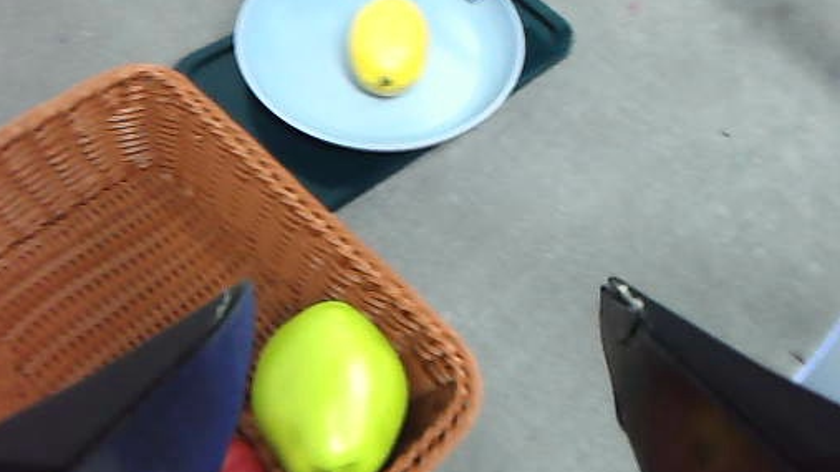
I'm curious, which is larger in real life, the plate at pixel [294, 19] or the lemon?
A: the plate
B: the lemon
A
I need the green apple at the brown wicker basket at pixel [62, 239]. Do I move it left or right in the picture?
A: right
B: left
B
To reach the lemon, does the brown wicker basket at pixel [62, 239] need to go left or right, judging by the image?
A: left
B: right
B
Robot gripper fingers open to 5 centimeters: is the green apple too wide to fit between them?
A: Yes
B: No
A
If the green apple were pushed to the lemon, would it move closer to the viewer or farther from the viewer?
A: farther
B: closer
A
